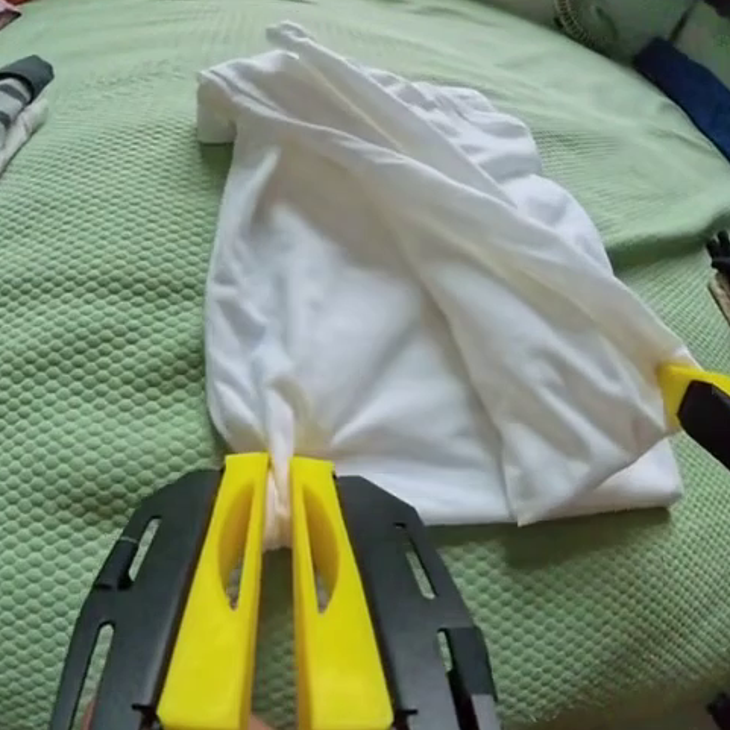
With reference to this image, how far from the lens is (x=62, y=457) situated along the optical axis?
167mm

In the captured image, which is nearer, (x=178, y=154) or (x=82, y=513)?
(x=82, y=513)

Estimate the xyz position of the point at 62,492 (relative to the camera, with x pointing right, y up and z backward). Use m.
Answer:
(-0.141, -0.053, -0.160)

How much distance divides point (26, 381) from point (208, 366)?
100 millimetres

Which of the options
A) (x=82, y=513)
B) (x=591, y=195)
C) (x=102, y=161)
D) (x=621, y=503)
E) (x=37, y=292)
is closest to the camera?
(x=82, y=513)

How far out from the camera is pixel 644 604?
0.677 feet

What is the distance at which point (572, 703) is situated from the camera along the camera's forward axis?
0.178 metres

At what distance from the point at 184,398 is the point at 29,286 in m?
0.121

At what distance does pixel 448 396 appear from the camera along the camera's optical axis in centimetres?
22.2

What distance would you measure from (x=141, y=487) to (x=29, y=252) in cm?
16.8

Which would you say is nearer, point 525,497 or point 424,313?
point 525,497

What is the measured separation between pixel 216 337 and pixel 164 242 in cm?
8.2

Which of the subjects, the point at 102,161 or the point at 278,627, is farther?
the point at 102,161

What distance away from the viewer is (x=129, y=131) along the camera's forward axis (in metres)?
0.279

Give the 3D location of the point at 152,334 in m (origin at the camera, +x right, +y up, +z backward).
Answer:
(-0.110, 0.020, -0.210)

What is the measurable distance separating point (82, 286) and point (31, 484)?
0.377 ft

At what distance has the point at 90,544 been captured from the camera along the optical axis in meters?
0.154

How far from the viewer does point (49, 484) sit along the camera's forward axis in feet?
0.523

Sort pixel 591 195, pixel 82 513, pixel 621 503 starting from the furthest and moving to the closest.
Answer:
pixel 591 195
pixel 621 503
pixel 82 513

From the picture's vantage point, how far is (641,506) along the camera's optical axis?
9.18 inches

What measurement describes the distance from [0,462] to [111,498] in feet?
0.214

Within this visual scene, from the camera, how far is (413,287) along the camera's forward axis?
0.241 meters

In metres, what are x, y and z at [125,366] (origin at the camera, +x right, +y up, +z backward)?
(-0.121, 0.004, -0.198)
